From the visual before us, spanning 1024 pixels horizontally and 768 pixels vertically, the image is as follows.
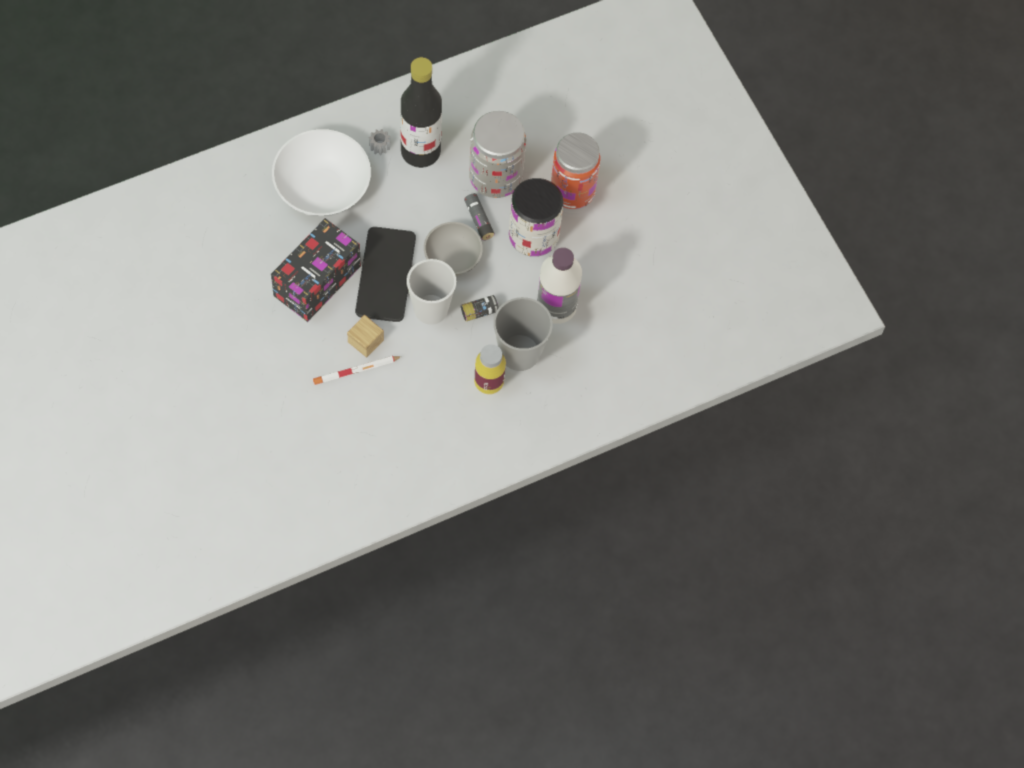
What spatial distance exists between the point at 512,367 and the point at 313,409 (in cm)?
28.8

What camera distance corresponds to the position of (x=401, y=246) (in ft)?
10.625

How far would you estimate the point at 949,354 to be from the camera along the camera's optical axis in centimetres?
403.5

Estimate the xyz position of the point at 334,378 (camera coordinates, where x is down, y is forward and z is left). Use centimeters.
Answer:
(-0.8, 315.0, 25.1)

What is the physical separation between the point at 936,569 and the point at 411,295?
4.038 feet

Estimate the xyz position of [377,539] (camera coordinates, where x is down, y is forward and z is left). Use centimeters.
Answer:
(21.4, 306.1, 18.5)

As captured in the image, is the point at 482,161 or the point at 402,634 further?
the point at 402,634

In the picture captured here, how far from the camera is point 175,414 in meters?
3.124

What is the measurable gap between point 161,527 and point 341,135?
644 mm

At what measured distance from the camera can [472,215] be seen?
3.257m

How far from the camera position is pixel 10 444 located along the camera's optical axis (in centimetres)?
309.5

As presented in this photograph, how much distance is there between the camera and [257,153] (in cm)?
330.1

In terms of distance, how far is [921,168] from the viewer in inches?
165.03

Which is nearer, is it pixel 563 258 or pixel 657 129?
pixel 563 258

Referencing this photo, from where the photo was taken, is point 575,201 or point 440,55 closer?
point 575,201

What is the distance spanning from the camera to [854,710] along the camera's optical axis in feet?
12.317

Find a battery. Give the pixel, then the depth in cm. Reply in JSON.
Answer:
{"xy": [479, 308], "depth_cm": 318.4}

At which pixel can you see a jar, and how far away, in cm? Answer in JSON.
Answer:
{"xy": [497, 154], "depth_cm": 317.2}

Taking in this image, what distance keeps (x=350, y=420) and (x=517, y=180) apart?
0.441m
